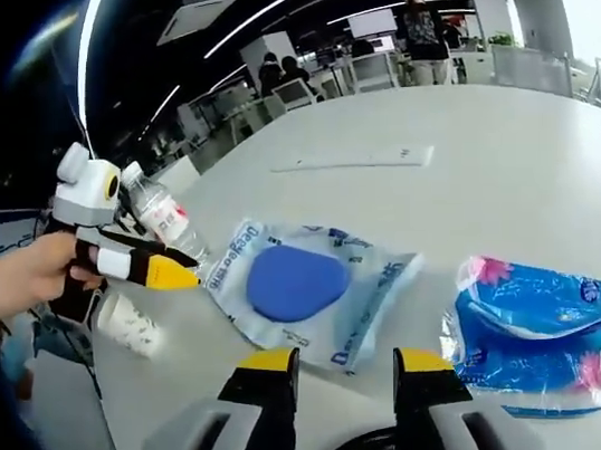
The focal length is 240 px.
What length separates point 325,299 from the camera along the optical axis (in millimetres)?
174

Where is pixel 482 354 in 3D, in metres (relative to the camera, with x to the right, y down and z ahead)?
(0.102, 0.074, 0.090)

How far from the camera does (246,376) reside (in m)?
0.076

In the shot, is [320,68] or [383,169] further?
[320,68]

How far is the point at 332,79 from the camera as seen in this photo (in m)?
3.077

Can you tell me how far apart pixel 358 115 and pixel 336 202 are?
38.9cm

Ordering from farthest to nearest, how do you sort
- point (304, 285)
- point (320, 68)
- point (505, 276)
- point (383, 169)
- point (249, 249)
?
1. point (320, 68)
2. point (383, 169)
3. point (249, 249)
4. point (304, 285)
5. point (505, 276)

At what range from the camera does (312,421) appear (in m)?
0.115

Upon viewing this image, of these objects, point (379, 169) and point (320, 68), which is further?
point (320, 68)

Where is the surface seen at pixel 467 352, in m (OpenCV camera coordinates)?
(0.093, 0.072, 0.095)

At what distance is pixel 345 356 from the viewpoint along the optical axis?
0.410 feet

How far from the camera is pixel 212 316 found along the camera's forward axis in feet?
0.759

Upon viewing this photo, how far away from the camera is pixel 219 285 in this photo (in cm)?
24.7

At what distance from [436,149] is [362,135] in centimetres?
16.8

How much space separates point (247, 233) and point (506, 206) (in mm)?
289

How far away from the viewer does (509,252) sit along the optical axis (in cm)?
13.3

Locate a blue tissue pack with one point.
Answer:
[540,329]

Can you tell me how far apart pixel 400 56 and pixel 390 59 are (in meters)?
0.575
